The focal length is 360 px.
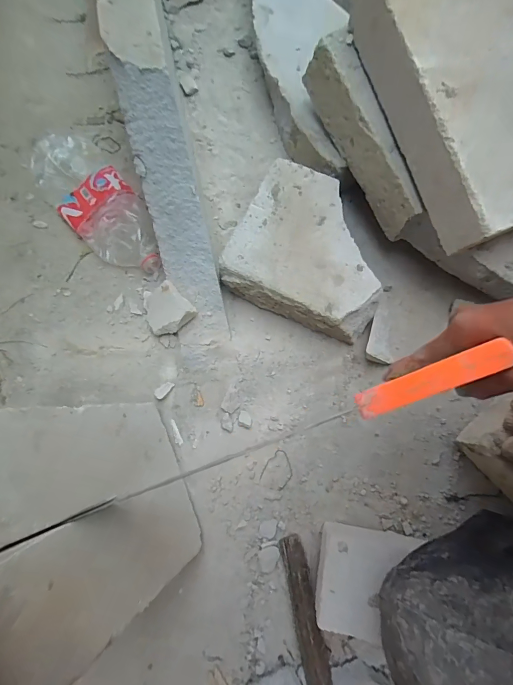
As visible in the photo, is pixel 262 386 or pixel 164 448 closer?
pixel 164 448

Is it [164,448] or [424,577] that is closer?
[424,577]

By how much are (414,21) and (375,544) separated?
1.862 feet

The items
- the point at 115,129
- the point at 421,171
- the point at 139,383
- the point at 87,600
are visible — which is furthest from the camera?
the point at 115,129

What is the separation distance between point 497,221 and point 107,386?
1.767 feet

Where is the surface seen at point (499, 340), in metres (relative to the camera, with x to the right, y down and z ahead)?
(0.173, -0.002, 0.255)

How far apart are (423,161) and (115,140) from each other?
52.8cm

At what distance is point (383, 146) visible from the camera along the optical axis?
17.61 inches

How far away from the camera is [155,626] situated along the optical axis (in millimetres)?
451

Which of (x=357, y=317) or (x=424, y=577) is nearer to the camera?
(x=424, y=577)

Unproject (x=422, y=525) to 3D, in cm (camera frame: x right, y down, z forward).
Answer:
(22.1, 24.4, 47.8)

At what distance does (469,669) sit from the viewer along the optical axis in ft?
0.84

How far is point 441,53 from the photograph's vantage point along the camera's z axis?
38.0 cm

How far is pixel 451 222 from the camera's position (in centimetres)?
40.7

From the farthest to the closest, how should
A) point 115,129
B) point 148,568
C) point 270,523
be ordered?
point 115,129
point 270,523
point 148,568

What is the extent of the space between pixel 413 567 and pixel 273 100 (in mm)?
707

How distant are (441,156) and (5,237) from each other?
0.66 metres

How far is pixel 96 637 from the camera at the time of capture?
272 millimetres

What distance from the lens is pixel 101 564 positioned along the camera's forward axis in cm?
30.4

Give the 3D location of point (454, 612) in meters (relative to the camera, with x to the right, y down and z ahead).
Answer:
(0.152, 0.206, 0.274)

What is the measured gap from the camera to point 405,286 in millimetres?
563

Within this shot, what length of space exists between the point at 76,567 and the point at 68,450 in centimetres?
9.5

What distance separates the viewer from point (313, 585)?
1.487ft
